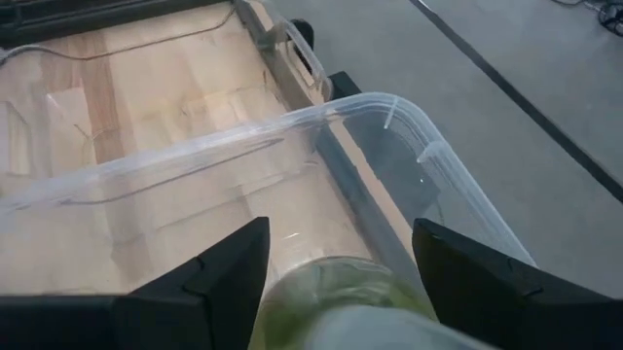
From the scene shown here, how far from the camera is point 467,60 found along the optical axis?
186.8 cm

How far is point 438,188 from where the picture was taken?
19.7cm

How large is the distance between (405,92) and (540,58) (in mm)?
941

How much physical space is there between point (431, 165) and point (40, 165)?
0.393m

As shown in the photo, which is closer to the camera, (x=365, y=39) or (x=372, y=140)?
(x=372, y=140)

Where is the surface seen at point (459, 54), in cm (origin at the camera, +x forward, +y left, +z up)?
(189.4, -90.5, 73.3)

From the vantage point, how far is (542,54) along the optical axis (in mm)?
1918

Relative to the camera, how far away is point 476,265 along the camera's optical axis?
2.80 inches

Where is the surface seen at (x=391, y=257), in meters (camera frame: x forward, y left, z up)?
(0.298, -0.077, -0.077)

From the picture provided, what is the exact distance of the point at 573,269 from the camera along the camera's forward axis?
120.9 centimetres

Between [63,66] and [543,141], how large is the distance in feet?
6.139

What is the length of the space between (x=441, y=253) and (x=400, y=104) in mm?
137

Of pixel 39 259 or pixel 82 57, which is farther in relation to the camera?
pixel 82 57

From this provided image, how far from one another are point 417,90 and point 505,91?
0.502 m

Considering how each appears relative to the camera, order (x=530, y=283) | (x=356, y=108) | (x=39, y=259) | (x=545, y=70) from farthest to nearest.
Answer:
(x=545, y=70) → (x=39, y=259) → (x=356, y=108) → (x=530, y=283)

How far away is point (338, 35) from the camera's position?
195.5cm

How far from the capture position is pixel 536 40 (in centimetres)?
199.4

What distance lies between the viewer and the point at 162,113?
382 millimetres

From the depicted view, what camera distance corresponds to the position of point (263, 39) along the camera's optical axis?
43.8 centimetres

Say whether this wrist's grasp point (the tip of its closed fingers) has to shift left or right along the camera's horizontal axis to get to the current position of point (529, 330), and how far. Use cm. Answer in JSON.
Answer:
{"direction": "right", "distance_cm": 2.9}

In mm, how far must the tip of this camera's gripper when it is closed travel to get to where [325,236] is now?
209

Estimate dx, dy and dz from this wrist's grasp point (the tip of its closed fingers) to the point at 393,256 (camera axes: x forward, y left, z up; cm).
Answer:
(18.7, -6.8, -5.7)

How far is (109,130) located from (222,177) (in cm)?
15.2

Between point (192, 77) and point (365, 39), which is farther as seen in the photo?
point (365, 39)

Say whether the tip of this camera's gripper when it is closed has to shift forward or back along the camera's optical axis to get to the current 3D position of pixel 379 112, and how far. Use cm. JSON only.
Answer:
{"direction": "forward", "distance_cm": 9.7}

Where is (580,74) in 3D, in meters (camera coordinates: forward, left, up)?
(1.827, -1.585, 0.595)

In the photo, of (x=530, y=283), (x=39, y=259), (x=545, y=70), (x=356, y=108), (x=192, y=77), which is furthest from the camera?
(x=545, y=70)
